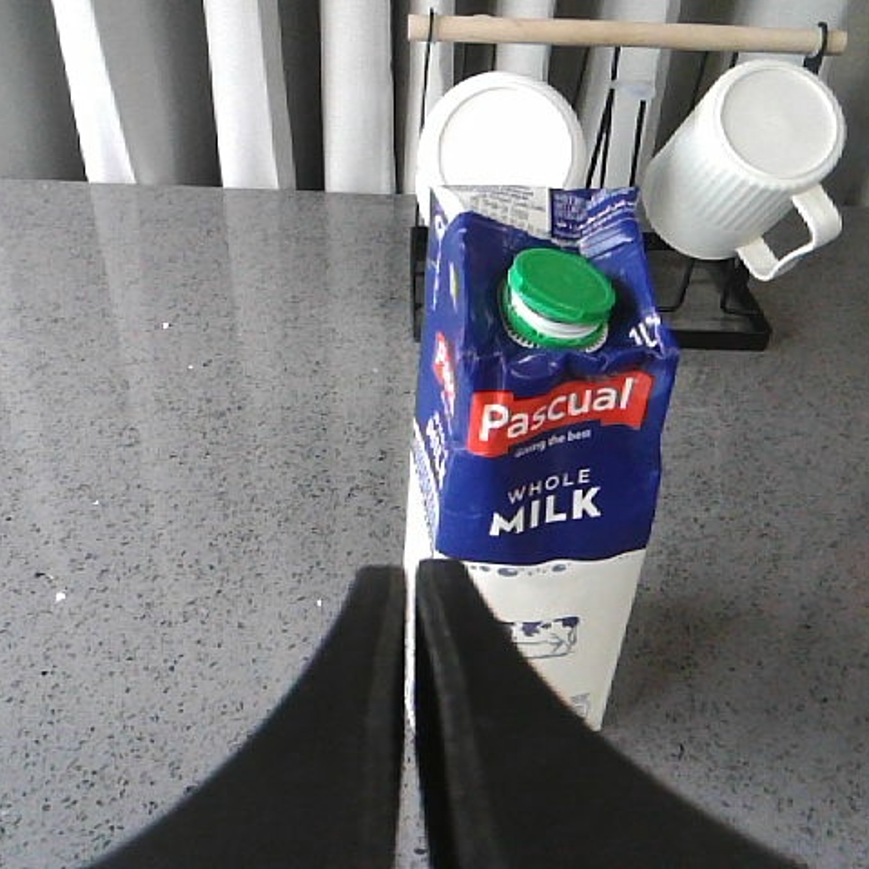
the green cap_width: 0.028 m
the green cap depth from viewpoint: 0.236 m
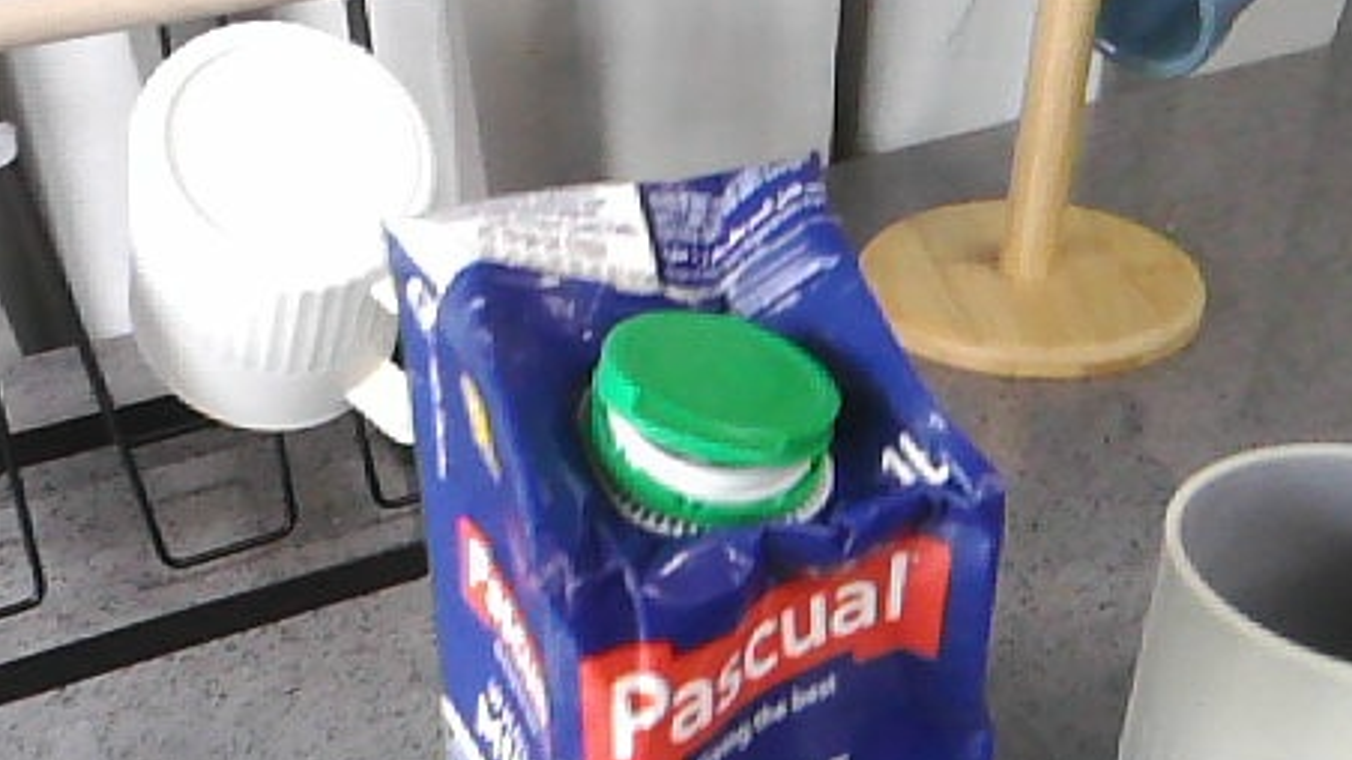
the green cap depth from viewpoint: 0.173 m
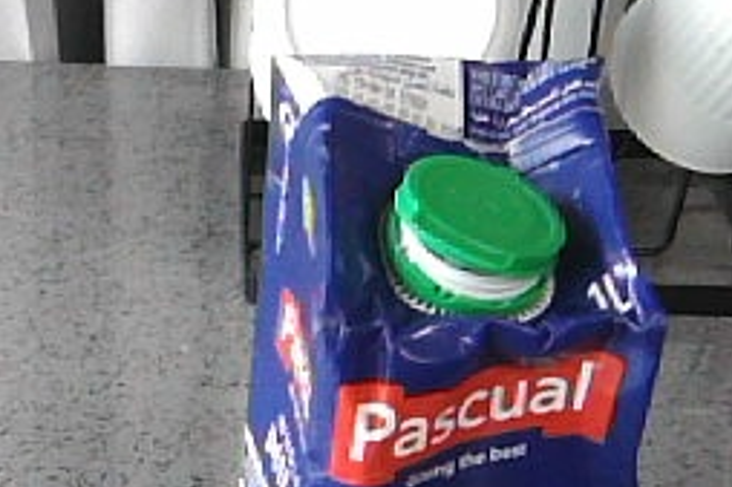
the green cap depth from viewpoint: 0.238 m
